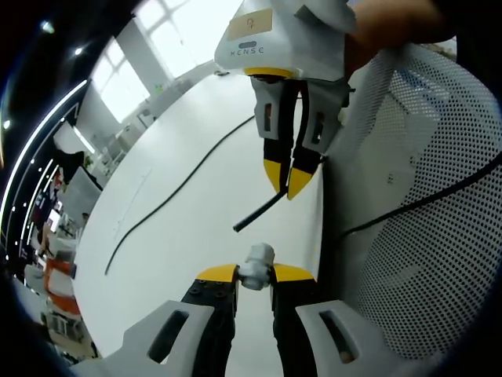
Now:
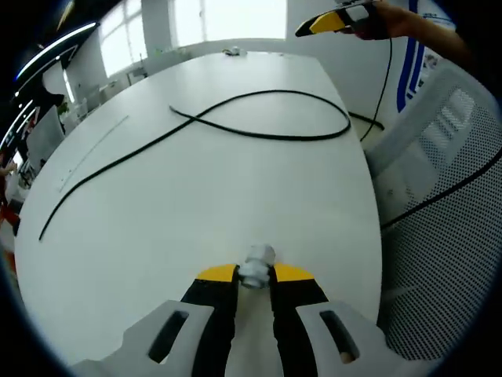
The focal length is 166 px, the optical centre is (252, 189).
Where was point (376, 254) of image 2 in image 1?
[313, 251]
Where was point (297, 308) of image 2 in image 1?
on the gripper
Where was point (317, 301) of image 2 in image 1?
on the gripper
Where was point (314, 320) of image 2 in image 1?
on the gripper
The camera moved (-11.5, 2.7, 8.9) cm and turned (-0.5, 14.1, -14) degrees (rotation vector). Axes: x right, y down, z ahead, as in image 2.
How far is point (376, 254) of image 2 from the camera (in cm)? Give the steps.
Same point in image 1: (313, 251)
Lens distortion: too large to triangulate
Estimated depth ≈ 12.2 cm
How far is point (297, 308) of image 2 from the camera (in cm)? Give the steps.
Same point in image 1: it moves with the camera, so can't triangulate
Estimated depth ≈ 5.5 cm
